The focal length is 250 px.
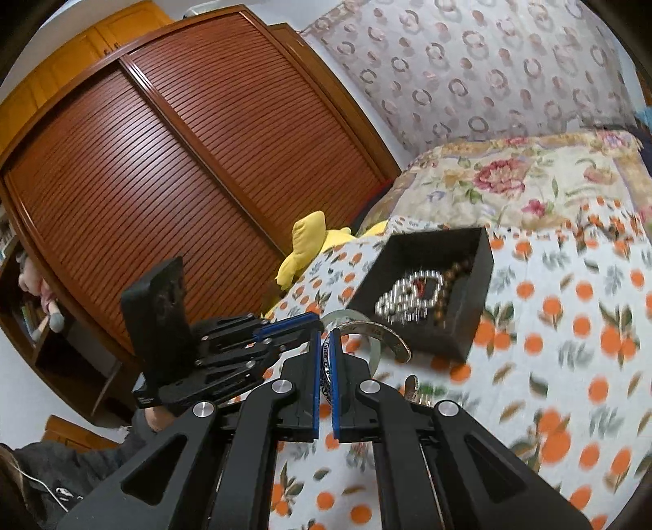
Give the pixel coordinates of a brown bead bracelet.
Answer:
[449, 277]

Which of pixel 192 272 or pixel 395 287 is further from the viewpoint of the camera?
pixel 192 272

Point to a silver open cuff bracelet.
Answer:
[378,328]

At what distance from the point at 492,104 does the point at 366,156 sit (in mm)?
1150

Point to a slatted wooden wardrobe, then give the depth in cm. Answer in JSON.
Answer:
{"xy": [183, 162], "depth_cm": 76.5}

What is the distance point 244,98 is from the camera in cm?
83.0

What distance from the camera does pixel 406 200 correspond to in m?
0.985

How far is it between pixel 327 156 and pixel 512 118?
145.6 cm

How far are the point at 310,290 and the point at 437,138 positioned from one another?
6.510 feet

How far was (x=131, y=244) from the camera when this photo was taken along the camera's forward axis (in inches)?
26.73

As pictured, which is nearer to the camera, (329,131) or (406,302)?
(406,302)

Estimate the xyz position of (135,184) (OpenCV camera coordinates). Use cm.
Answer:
(-67.3, -32.5, 66.5)

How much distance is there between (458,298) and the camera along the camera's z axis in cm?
24.7

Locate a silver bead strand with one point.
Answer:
[403,297]

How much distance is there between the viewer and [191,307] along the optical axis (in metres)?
0.820

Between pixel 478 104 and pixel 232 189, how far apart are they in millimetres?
1789

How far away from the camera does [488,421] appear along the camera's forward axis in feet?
0.468

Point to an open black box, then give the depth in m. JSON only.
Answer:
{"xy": [481, 281], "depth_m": 0.206}

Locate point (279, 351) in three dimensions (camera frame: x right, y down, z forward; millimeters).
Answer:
(-36, 62, 194)

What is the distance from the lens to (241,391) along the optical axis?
0.153m

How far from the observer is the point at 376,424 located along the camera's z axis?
0.067 m

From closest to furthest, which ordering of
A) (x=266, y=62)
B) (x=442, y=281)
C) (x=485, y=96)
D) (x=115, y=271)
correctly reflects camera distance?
(x=442, y=281), (x=115, y=271), (x=266, y=62), (x=485, y=96)
